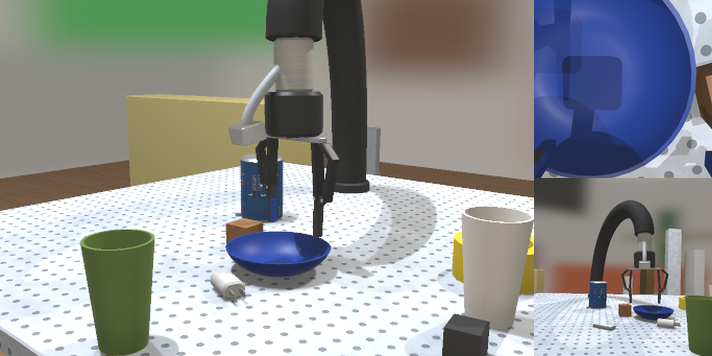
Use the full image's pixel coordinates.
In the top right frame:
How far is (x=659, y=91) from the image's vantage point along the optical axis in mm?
156

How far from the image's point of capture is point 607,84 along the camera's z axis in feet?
0.540

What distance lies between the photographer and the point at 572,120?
171 millimetres

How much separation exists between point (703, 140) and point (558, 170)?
0.111 metres

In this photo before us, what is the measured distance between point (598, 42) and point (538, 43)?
43 millimetres

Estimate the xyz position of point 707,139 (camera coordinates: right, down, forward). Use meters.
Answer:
(0.067, 0.041, 0.173)

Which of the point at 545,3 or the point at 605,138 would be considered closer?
the point at 545,3

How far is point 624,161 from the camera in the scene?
15.4cm

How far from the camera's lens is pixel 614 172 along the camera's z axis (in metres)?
0.149

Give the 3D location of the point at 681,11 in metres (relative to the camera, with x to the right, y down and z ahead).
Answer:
(0.042, -0.055, 0.155)

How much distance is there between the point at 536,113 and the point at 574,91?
1.27 inches

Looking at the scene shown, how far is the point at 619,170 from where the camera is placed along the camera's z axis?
0.490 ft

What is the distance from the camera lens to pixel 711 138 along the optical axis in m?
0.173

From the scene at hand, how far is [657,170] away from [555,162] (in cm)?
8.2

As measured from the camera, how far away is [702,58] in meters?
0.161

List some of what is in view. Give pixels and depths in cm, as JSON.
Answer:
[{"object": "bowl", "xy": [586, 81], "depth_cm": 16.5}]
